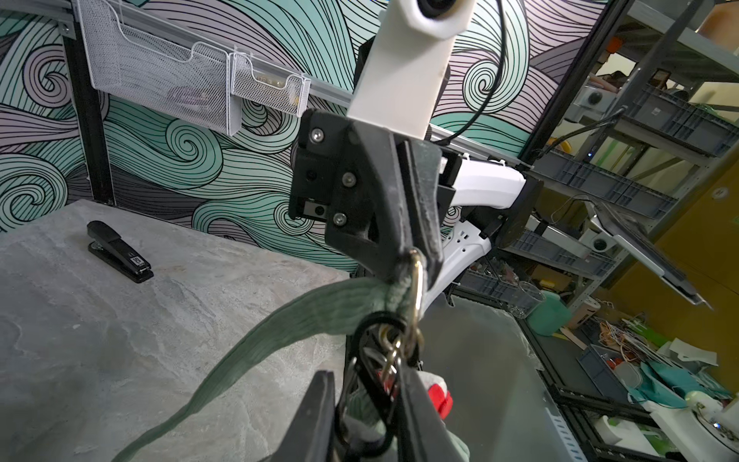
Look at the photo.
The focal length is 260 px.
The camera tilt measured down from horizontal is 27°.
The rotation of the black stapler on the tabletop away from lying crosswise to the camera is 21°.
